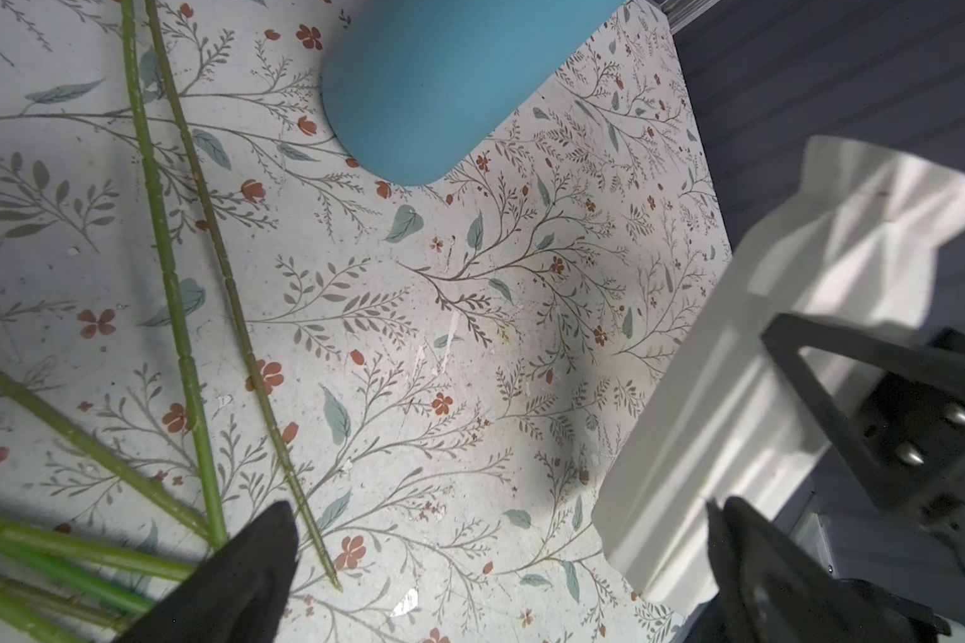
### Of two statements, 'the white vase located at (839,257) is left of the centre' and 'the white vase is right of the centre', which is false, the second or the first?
the first

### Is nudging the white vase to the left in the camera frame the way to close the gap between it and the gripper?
yes

